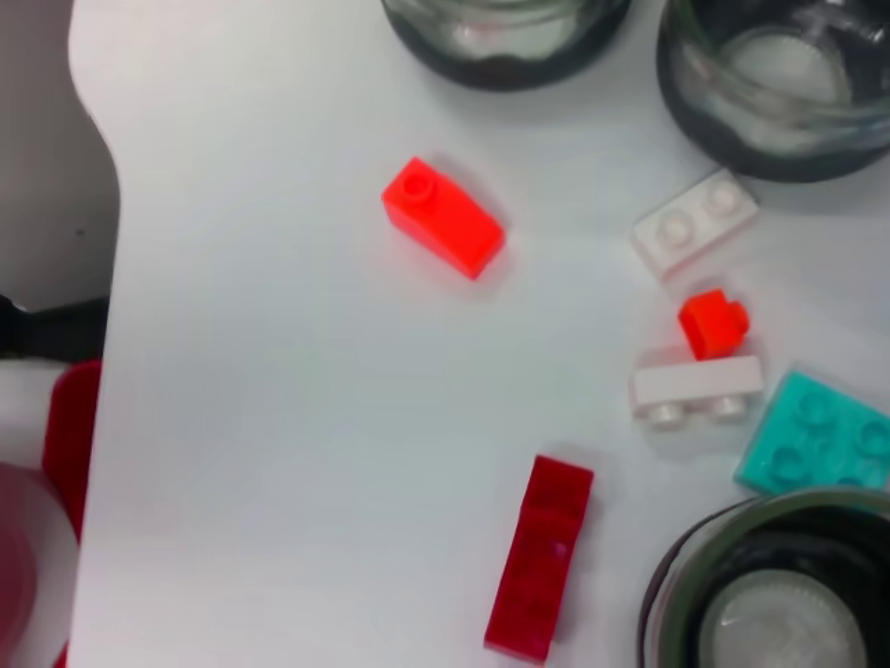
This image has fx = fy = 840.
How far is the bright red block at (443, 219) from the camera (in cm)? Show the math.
True size ≈ 3.7 cm
Edge pixels: (393, 180), (493, 258)
Size in pixels = √((493 − 393)² + (258 − 180)²) = 127 px
Depth = focal length × true size / size in pixels = 840 × 3.7 / 127 = 24.5 cm
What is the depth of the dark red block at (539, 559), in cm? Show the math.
True size ≈ 1.6 cm
Edge pixels: (509, 551), (569, 568)
Size in pixels = √((569 − 509)² + (568 − 551)²) = 62 px
Depth = focal length × true size / size in pixels = 840 × 1.6 / 62 = 21.7 cm
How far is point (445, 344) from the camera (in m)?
0.24
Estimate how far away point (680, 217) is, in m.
0.24
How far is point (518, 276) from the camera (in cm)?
24.7
